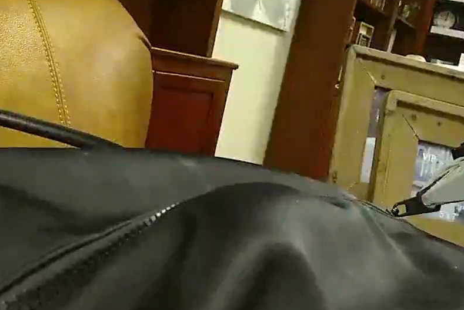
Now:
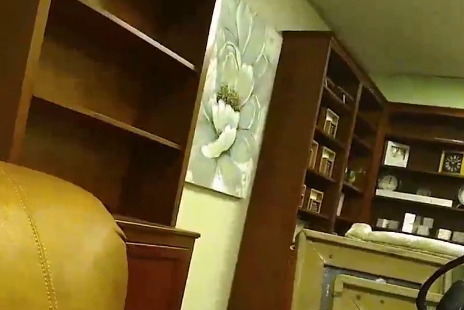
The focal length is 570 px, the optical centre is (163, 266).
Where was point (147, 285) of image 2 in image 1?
[179, 118]
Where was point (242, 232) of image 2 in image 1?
[284, 69]
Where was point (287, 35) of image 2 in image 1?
out of view
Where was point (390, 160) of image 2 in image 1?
out of view
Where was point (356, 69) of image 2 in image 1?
out of view
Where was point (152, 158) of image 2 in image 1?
out of view
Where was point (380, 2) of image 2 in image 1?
out of view
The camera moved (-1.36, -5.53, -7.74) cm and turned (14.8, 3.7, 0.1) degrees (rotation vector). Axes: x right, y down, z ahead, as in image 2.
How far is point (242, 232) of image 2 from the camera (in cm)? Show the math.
Same point in image 1: (284, 69)
Lens distortion: small
With the camera's turn undone = (284, 69) rotated by (-14.8, -3.7, -0.1) degrees = (240, 225)
Parallax in y = 225 − 232 = -7 px, too small to triangulate
Estimated depth ≈ 364.0 cm
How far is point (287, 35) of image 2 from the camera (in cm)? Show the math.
Same point in image 1: out of view, so can't triangulate
Estimated depth ≈ 345.1 cm
